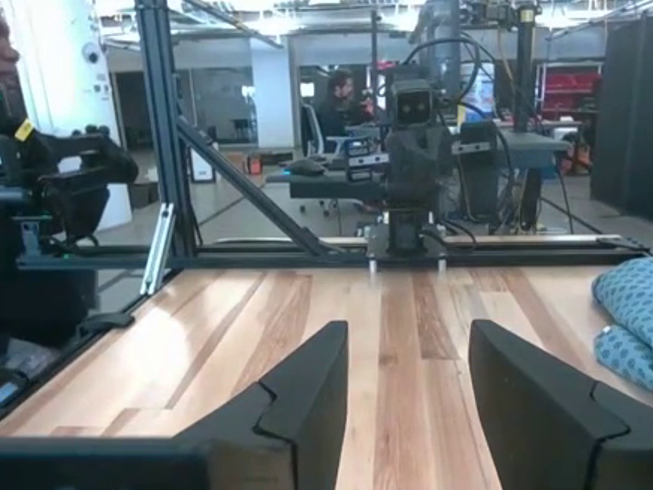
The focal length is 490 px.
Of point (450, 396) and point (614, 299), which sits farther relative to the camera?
point (614, 299)

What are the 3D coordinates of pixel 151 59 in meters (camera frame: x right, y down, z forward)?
(-0.249, -0.267, 0.720)

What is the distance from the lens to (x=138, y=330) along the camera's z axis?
59.2 cm

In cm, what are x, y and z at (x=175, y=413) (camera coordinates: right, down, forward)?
(-13.0, 14.6, 42.7)

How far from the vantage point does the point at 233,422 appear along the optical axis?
2.46 inches

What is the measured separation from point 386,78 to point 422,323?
1.053ft

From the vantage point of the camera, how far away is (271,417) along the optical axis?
63 mm

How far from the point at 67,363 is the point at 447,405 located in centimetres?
39.1

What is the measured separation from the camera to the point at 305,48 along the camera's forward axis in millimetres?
3975

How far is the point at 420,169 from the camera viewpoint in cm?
55.4

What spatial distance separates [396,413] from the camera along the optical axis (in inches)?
15.96

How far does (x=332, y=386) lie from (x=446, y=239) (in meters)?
0.78

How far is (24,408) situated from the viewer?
0.45m

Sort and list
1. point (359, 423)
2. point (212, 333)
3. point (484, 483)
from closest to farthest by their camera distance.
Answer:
point (484, 483) → point (359, 423) → point (212, 333)

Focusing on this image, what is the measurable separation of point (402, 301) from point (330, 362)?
22.19 inches

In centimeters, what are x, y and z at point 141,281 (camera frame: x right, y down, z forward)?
(-27.8, 5.6, 75.5)

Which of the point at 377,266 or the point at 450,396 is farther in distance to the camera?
the point at 377,266

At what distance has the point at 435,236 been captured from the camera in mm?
765

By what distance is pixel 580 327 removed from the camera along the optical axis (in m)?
0.53

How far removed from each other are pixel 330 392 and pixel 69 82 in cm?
396.3

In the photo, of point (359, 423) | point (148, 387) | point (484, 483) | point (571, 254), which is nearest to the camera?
point (484, 483)

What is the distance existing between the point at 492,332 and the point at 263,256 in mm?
724

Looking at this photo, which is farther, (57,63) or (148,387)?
(57,63)
